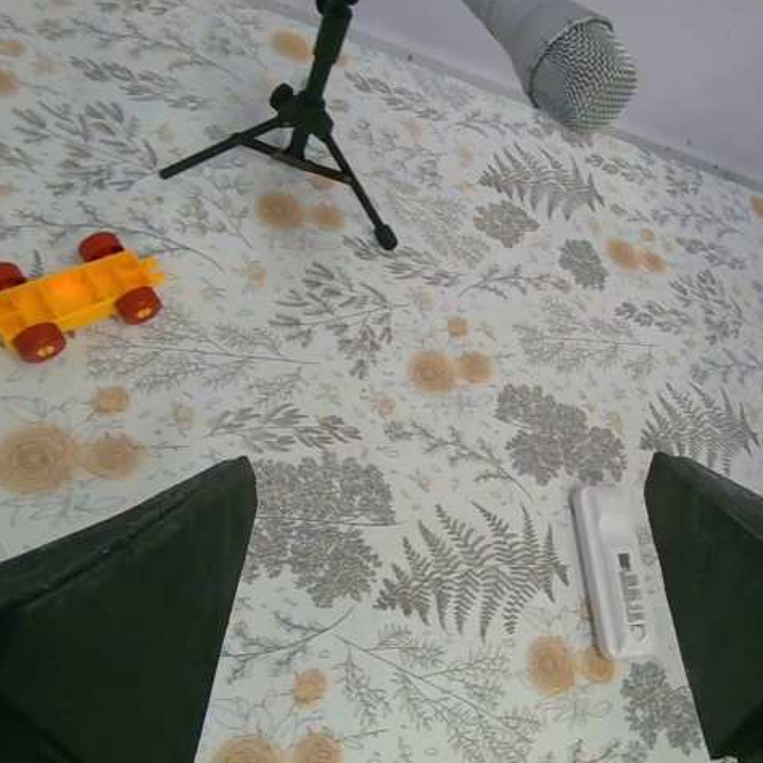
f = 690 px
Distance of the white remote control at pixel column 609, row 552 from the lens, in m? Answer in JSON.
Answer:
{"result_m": 0.529}
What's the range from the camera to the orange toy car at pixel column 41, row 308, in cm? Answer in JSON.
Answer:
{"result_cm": 42.7}
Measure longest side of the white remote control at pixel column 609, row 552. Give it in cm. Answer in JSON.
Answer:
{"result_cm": 12.8}
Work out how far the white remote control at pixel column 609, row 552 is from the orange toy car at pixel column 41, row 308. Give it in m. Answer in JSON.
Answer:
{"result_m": 0.426}
